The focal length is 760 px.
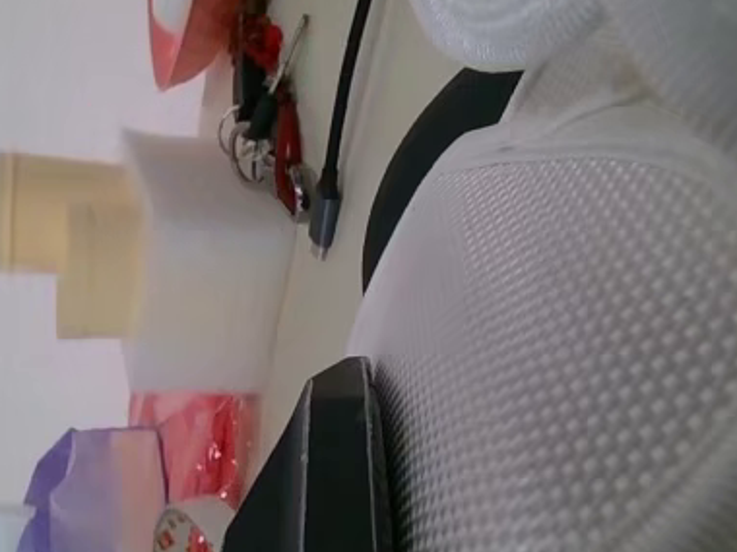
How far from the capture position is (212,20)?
0.414 metres

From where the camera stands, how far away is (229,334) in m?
0.336

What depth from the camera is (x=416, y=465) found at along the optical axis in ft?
0.219

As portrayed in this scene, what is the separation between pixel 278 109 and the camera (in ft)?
1.118

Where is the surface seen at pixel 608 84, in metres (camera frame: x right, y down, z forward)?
(0.026, -0.021, 0.085)

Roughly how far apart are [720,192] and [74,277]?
30.7 cm

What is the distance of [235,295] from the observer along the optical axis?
1.074 ft

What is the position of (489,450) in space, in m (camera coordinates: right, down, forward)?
(0.010, 0.014, 0.062)

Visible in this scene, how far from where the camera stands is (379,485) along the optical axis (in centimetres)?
6.5

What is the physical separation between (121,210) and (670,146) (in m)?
0.297

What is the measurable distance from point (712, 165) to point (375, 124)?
203mm

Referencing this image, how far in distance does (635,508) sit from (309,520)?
26 mm

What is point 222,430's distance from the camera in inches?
14.48

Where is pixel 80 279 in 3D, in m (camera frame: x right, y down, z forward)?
(-0.126, 0.002, 0.327)

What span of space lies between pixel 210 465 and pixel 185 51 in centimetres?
22.8

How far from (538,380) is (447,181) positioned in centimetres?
4.1

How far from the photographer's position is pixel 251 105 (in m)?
0.351

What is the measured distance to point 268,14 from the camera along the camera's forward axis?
0.382 meters
